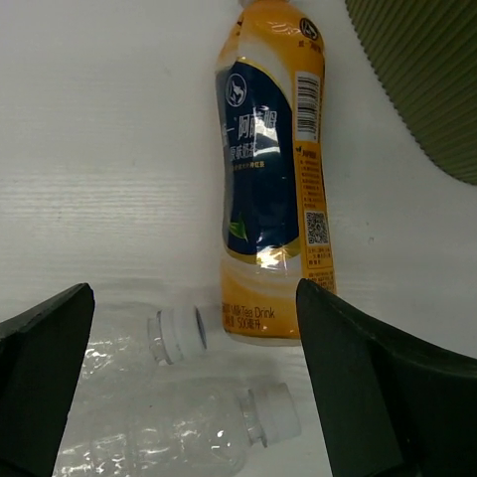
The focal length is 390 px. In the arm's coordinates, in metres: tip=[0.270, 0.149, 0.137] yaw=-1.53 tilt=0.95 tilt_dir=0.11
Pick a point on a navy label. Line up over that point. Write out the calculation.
Navy label: pixel (255, 111)
Where the gripper would land: (217, 282)
Error right in the picture ≈ 0.027 m
Error up in the picture ≈ 0.090 m
Picture right, in the arm's axes = (cos(yaw), sin(yaw)) = (cos(-1.53), sin(-1.53)) = (0.041, -0.999)
Picture up, in the arm's axes = (-sin(yaw), cos(yaw)) = (0.999, 0.041)
Move = error right × picture right + error up × picture up = 0.027 × (0.041, -0.999) + 0.090 × (0.999, 0.041) = (0.091, -0.023) m
Target = tip + move = (0.270, 0.149) + (0.091, -0.023) = (0.361, 0.126) m
Distance to move = √(0.091² + (-0.023)²) = 0.094 m
Lined up to begin with (within 0.02 m)? 0.094 ≥ 0.02, so no
